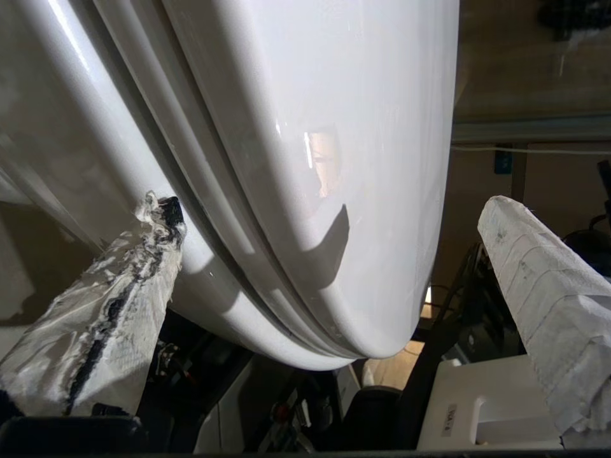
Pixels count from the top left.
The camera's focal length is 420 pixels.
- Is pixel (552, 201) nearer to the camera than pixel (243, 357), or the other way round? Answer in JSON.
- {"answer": "pixel (243, 357)"}
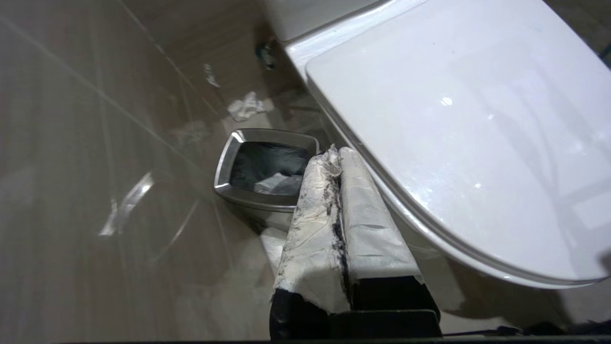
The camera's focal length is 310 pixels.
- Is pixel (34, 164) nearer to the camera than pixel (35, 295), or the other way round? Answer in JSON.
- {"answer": "pixel (35, 295)"}
